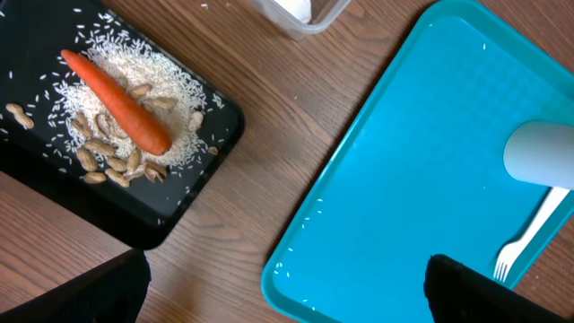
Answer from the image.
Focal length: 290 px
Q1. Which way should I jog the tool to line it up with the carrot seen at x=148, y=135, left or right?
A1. My answer: left.

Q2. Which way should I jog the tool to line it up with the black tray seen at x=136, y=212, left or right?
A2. My answer: left.

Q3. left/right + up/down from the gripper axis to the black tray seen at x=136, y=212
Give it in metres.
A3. It's 0.172 metres to the left and 0.123 metres down.

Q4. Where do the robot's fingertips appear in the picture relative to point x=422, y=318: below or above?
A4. In the picture, the robot's fingertips are above point x=422, y=318.

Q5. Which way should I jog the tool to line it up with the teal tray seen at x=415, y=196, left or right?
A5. My answer: right.

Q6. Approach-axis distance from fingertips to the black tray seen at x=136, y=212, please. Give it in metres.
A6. 0.199 metres along the approach axis.

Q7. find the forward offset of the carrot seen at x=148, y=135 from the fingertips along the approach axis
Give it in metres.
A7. 0.191 metres.

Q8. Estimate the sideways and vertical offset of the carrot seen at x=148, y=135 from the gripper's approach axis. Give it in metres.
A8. Aligning the claw with the carrot seen at x=148, y=135 in the end effector's frame takes 0.134 metres to the left and 0.027 metres down.

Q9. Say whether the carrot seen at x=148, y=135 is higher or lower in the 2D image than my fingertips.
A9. The carrot seen at x=148, y=135 is higher in the 2D image.

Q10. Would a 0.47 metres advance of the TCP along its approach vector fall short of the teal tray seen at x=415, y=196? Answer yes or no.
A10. no

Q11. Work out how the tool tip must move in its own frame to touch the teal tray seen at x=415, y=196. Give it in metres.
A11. Using the gripper's own axes, the move from the fingertips to the teal tray seen at x=415, y=196 is 0.155 metres to the right, 0.121 metres down and 0.228 metres forward.

